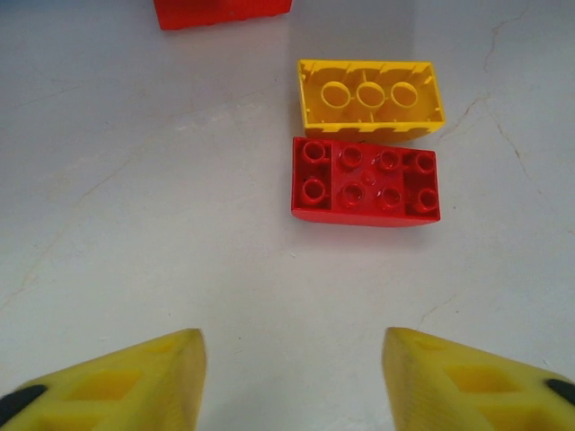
The depth of the surface at (529,221) is 18 cm.
The yellow brick at (370,97) lies at roughly 16 cm from the camera.
In this image, the depth of the surface at (461,139) is roughly 18 cm.
The distance from the surface at (145,250) to the yellow brick at (370,97) is 12 cm.
